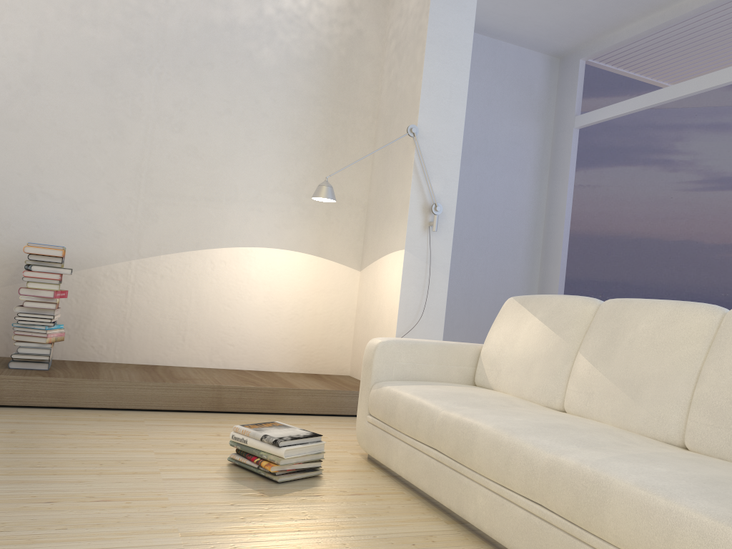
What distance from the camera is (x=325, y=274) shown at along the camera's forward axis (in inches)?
183

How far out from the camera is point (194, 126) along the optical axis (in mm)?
4269

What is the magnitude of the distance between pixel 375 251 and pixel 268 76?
4.75 ft

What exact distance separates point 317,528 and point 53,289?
232 cm

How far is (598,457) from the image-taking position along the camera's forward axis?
1.74 m

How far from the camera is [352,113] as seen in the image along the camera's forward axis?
472cm

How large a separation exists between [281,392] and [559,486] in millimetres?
2301

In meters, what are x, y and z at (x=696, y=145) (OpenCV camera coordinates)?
(4.76, -1.86, 9.13)

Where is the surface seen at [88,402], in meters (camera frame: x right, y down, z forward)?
(-1.48, 0.68, 3.38)

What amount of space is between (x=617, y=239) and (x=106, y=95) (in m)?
7.73

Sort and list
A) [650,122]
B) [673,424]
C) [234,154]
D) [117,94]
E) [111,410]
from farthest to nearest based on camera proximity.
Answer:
1. [650,122]
2. [234,154]
3. [117,94]
4. [111,410]
5. [673,424]

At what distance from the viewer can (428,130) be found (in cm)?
417

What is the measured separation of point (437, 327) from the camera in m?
4.20

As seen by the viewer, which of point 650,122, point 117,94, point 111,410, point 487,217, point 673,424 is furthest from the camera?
point 650,122

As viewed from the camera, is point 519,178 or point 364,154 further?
point 519,178

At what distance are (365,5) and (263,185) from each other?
159 centimetres

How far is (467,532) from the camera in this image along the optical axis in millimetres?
2125

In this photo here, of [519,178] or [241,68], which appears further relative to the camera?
[519,178]

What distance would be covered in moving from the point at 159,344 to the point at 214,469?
6.04 ft

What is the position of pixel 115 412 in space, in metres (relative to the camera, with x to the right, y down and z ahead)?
(-1.34, 0.74, 3.38)

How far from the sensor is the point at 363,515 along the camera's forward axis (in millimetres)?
2187

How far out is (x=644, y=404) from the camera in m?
2.19

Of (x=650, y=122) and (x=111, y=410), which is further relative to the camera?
(x=650, y=122)
